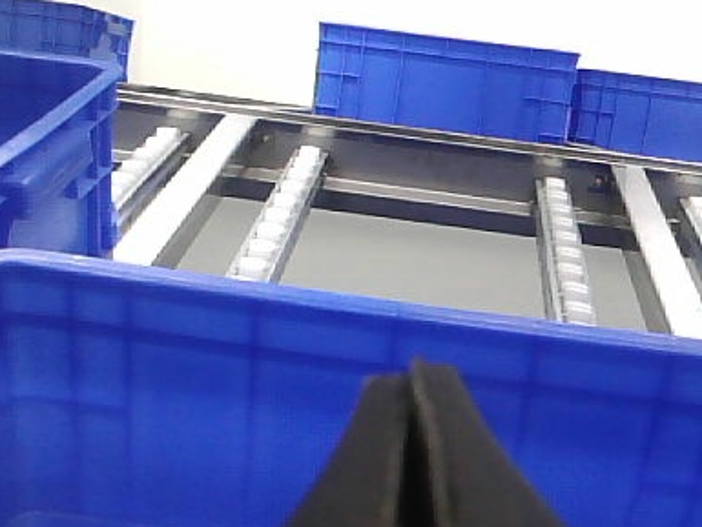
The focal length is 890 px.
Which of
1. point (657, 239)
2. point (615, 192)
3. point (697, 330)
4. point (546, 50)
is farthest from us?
point (546, 50)

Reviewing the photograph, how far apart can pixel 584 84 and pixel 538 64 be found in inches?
10.67

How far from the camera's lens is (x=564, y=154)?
99.3cm

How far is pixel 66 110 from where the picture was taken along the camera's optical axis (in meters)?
0.614

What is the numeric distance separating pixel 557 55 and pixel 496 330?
35.92 inches

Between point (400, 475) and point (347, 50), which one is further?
point (347, 50)

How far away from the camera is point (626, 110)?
1489 mm

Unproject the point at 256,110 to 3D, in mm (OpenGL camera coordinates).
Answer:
(-111, 179, -1041)

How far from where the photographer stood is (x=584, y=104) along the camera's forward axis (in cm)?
149.3

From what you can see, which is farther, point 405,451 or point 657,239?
point 657,239

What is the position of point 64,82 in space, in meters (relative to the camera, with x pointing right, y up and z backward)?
(-0.227, 0.144, -0.720)

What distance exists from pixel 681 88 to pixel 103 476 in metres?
1.259

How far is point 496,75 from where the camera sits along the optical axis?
4.113ft

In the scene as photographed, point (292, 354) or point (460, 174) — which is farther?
point (460, 174)

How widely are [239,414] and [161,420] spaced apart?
0.041 metres

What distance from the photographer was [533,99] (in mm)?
1256

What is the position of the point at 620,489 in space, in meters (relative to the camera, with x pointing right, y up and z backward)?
(0.134, -0.112, -0.447)

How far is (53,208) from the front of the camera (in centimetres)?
63.6

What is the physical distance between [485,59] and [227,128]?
443mm

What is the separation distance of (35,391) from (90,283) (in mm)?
73

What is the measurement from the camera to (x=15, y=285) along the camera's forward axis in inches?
17.46

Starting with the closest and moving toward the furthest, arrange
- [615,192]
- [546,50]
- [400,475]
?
[400,475] → [615,192] → [546,50]

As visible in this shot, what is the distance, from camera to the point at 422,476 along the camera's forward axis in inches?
3.75
